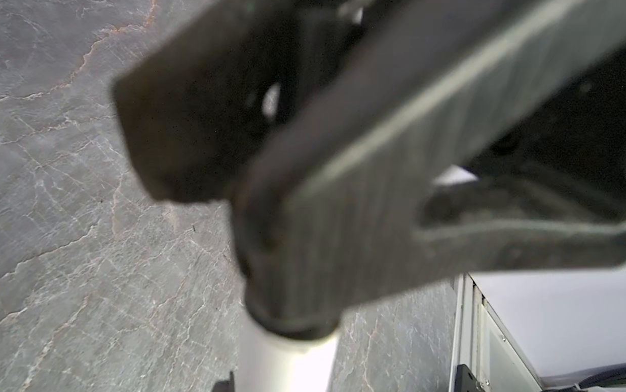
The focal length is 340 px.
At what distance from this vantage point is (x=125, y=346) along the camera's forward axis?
204mm

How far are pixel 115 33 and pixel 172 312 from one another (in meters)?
0.256

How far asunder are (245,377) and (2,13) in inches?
13.21

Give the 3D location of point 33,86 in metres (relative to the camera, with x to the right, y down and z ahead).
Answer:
(-0.210, -0.078, 0.227)

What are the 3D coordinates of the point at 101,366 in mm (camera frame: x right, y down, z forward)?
(-130, 98, 188)

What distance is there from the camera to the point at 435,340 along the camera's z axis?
509mm

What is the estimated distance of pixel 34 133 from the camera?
21.4 centimetres

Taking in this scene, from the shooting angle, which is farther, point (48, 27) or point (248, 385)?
point (48, 27)

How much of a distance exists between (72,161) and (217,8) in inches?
10.16

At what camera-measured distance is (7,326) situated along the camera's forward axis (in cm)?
16.1

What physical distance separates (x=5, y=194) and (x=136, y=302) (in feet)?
0.346

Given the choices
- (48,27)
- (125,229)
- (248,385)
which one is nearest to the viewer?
(248,385)

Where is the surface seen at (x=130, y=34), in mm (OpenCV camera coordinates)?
(-186, -154, 324)

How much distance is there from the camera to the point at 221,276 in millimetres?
283

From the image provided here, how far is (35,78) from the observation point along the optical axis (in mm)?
231

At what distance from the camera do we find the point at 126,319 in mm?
211

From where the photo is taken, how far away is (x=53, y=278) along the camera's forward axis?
0.614ft

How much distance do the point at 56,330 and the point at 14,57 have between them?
0.193 metres

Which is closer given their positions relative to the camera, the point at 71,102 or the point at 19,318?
the point at 19,318

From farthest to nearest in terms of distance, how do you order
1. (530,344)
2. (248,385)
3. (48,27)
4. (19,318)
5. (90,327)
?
(530,344), (48,27), (90,327), (19,318), (248,385)

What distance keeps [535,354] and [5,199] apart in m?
0.881

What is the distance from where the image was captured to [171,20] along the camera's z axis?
15.07 inches

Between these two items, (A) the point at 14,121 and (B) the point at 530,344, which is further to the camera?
(B) the point at 530,344
